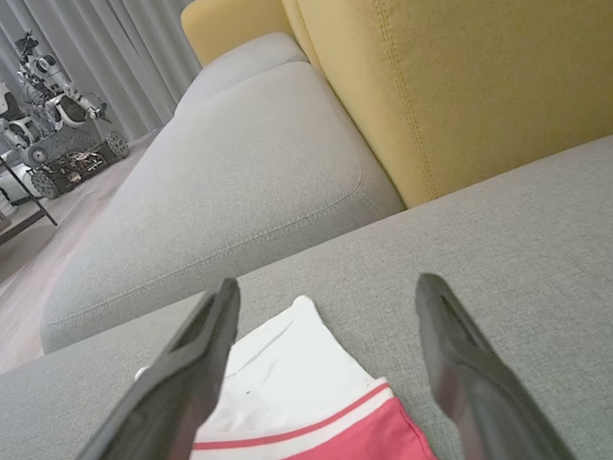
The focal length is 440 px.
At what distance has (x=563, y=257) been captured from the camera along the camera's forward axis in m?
0.27

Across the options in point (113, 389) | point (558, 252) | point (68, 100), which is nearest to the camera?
point (558, 252)

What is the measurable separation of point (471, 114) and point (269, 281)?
27.2cm

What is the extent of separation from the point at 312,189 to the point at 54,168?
305.3 centimetres

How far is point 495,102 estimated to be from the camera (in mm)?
449

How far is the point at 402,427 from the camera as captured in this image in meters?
0.20

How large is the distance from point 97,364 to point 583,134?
54.5 centimetres

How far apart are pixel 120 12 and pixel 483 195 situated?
3640 millimetres

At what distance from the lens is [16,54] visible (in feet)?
11.06

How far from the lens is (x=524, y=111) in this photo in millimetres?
453

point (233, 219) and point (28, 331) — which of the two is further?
point (28, 331)

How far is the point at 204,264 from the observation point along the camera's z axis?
22.89 inches

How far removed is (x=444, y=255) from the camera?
32.0cm

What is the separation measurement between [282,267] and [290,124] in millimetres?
479

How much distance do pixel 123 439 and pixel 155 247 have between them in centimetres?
59.6

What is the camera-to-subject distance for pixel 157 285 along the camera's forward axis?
59.1cm

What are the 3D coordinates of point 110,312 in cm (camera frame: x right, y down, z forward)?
(-26.6, 11.3, 59.8)

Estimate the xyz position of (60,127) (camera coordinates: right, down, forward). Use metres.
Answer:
(-1.743, -0.722, 3.185)

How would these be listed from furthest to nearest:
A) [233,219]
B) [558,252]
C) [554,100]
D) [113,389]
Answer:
1. [233,219]
2. [554,100]
3. [113,389]
4. [558,252]

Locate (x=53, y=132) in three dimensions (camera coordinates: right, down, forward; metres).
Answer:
(-1.792, -0.692, 3.192)

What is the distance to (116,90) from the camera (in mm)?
3540

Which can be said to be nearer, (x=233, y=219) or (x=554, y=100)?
(x=554, y=100)

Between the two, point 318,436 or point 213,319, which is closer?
point 213,319
